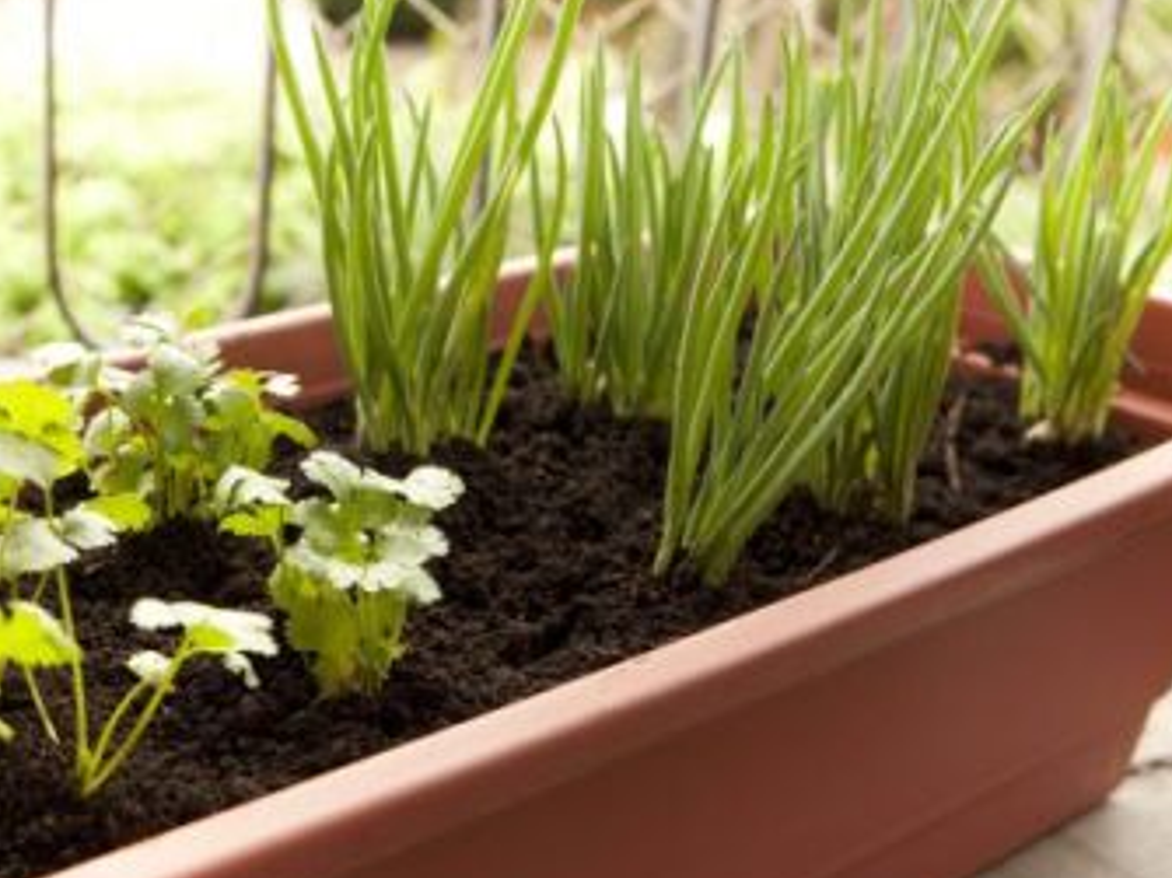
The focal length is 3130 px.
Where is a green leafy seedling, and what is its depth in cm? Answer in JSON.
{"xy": [358, 568], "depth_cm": 88.9}
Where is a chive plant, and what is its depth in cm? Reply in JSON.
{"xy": [1096, 253], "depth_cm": 115.9}
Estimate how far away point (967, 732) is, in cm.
104.7
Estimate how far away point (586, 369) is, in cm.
117.8
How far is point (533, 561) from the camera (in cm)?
104.3
